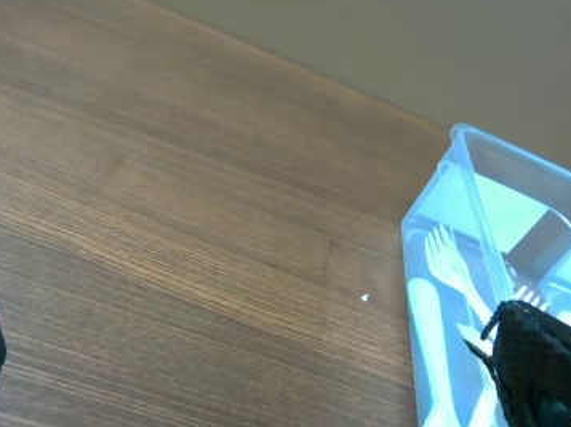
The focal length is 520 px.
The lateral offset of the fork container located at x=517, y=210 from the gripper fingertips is 22 cm to the right.
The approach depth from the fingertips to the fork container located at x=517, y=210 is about 28 cm.
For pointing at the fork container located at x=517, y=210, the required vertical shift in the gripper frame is down.
